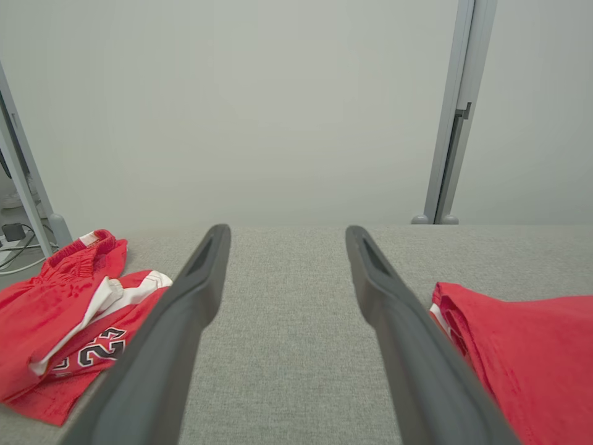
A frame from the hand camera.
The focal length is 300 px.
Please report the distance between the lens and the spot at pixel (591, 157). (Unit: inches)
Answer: The depth is 25.3in.
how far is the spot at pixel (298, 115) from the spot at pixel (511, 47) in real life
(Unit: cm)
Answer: Estimated: 43.7cm.
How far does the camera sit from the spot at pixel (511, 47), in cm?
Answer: The camera is 55.9cm from the spot at pixel (511, 47).
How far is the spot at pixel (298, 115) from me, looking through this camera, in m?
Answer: About 0.646m from the camera.
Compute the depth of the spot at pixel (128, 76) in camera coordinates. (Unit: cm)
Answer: Around 62.6cm.
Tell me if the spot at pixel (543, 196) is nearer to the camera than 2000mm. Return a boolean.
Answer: True
